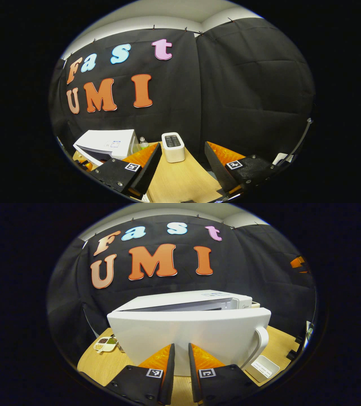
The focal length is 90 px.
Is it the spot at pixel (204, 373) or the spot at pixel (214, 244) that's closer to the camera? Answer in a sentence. The spot at pixel (204, 373) is nearer.
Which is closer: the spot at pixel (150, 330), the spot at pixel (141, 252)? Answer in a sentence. The spot at pixel (150, 330) is closer to the camera.
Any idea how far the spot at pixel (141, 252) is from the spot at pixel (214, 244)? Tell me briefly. Straight line: 65.9 centimetres.
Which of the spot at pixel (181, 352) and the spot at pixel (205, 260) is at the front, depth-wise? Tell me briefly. Should be the spot at pixel (181, 352).
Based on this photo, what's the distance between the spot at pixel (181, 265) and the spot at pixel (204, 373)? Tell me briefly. approx 70.0 centimetres
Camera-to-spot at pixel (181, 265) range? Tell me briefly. About 61.7 centimetres from the camera.
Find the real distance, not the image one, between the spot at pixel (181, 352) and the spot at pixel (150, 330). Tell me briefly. Looks like 7.8 centimetres.
